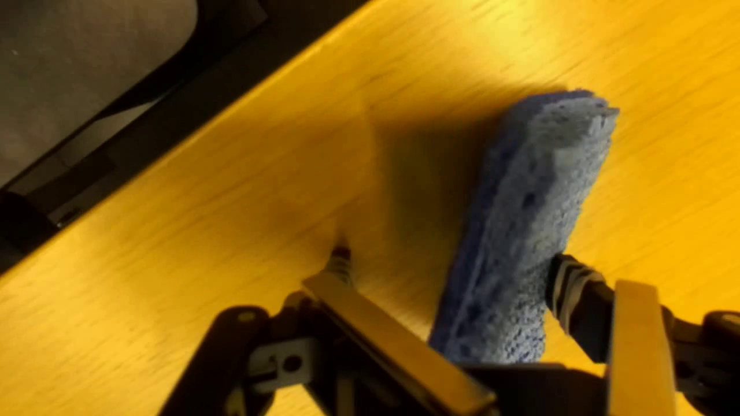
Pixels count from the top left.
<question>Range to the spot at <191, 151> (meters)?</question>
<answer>0.143 m from the camera.</answer>
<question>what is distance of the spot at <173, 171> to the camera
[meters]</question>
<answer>Maybe 0.145 m.</answer>
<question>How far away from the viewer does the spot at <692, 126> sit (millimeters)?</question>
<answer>I'd estimate 169 mm.</answer>
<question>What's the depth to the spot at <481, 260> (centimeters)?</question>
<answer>The spot at <481, 260> sits about 15.2 cm away.</answer>
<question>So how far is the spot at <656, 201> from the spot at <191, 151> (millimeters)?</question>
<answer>The distance is about 186 mm.</answer>
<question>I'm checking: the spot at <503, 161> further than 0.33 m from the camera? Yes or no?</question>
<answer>no</answer>
